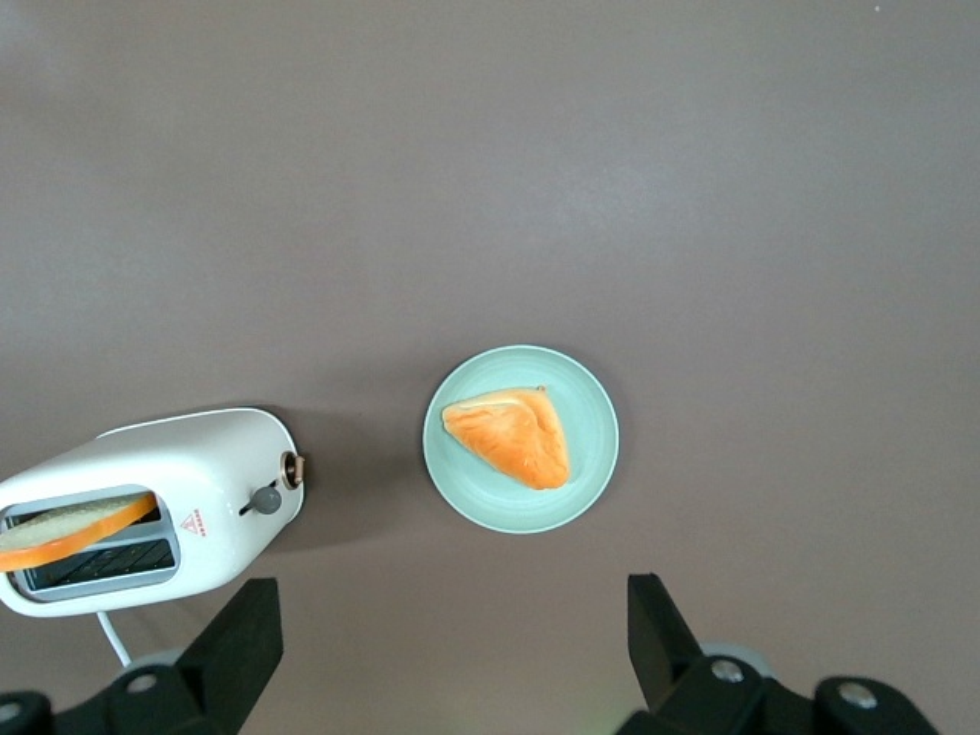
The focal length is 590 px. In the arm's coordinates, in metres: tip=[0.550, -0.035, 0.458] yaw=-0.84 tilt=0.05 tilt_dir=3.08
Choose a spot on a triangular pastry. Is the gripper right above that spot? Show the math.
Triangular pastry: at (509, 434)
Going straight down, the gripper lands at: (504, 349)
Error right in the picture: about 0.003 m
Error up in the picture: about -0.079 m
Picture right, in the arm's axes = (cos(yaw), sin(yaw)) = (cos(-0.84), sin(-0.84)) = (0.667, -0.745)
Picture up, in the arm's axes = (-sin(yaw), cos(yaw)) = (0.745, 0.667)
Move = error right * picture right + error up * picture up = 0.003 * (0.667, -0.745) + (-0.079) * (0.745, 0.667) = (-0.057, -0.055) m
Goal = tip + move = (0.550, -0.035) + (-0.057, -0.055) = (0.493, -0.090) m
Distance to move = sqrt((-0.057)^2 + (-0.055)^2) = 0.079 m
Lined up (within 0.02 m)? 0.079 >= 0.02, so no
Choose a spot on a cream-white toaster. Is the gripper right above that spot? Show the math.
Cream-white toaster: at (219, 481)
Going straight down, the gripper lands at: (504, 349)
Error right in the picture: about -0.233 m
Error up in the picture: about -0.086 m
Picture right, in the arm's axes = (cos(yaw), sin(yaw)) = (cos(-0.84), sin(-0.84)) = (0.667, -0.745)
Picture up, in the arm's axes = (-sin(yaw), cos(yaw)) = (0.745, 0.667)
Move = error right * picture right + error up * picture up = -0.233 * (0.667, -0.745) + (-0.086) * (0.745, 0.667) = (-0.219, 0.116) m
Goal = tip + move = (0.550, -0.035) + (-0.219, 0.116) = (0.331, 0.081) m
Distance to move = sqrt((-0.219)^2 + 0.116^2) = 0.248 m
Lined up (within 0.02 m)? 0.248 >= 0.02, so no
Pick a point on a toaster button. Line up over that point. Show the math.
Toaster button: at (265, 499)
Going straight down, the gripper lands at: (504, 349)
Error right in the picture: about -0.204 m
Error up in the picture: about -0.110 m
Picture right, in the arm's axes = (cos(yaw), sin(yaw)) = (cos(-0.84), sin(-0.84)) = (0.667, -0.745)
Picture up, in the arm's axes = (-sin(yaw), cos(yaw)) = (0.745, 0.667)
Move = error right * picture right + error up * picture up = -0.204 * (0.667, -0.745) + (-0.110) * (0.745, 0.667) = (-0.218, 0.079) m
Goal = tip + move = (0.550, -0.035) + (-0.218, 0.079) = (0.332, 0.044) m
Distance to move = sqrt((-0.218)^2 + 0.079^2) = 0.232 m
Lined up before the move (within 0.02 m)? 0.232 >= 0.02, so no
